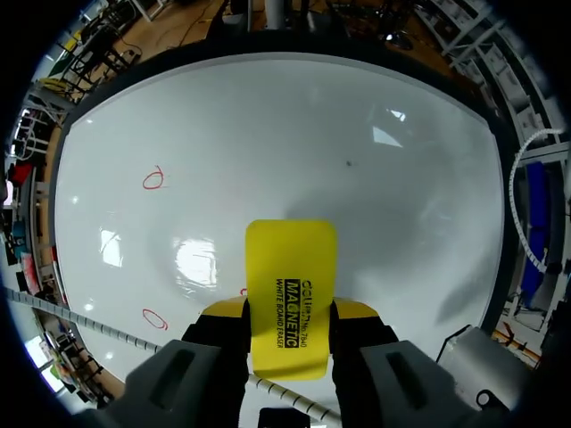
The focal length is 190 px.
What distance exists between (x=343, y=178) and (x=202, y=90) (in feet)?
0.570

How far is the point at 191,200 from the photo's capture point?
0.154 m

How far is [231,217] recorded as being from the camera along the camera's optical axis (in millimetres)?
155

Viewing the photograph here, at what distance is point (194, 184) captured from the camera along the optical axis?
0.506ft

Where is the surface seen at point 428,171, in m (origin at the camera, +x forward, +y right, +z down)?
(0.155, 0.147, -0.050)

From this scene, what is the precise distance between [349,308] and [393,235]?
10.2 cm

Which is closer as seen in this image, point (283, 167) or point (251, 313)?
point (251, 313)

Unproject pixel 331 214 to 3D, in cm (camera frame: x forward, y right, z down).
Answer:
(15.6, 3.5, -0.3)

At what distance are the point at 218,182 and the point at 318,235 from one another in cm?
10.7

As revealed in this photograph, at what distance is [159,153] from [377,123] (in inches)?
8.84

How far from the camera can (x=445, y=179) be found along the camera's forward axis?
0.156 meters

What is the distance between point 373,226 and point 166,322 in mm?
244

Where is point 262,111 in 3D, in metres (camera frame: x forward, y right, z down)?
(0.153, -0.026, -0.100)

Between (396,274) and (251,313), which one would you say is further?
(396,274)

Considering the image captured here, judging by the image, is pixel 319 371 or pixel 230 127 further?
pixel 230 127

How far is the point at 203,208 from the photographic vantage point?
15.5cm

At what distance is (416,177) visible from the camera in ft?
0.510

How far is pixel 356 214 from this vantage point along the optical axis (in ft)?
0.511

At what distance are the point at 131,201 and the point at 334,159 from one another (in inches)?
8.55

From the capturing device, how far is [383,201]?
15.6 cm

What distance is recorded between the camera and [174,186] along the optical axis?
0.154 meters
